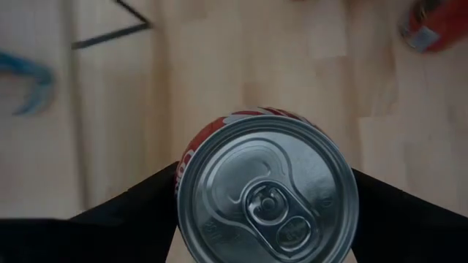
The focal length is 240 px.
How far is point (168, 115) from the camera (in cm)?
35.1
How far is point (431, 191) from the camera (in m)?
0.265
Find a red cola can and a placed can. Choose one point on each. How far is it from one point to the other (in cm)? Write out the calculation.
Red cola can: pixel (433, 26), depth: about 23.5 cm
Placed can: pixel (267, 189), depth: about 6.6 cm
Gap across the image: about 22.5 cm
Depth gap = 23.5 - 6.6 = 16.9 cm
Distance = sqrt(gap across the image^2 + depth gap^2) = sqrt(22.5^2 + 16.9^2) = 28.1 cm
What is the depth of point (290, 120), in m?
0.069
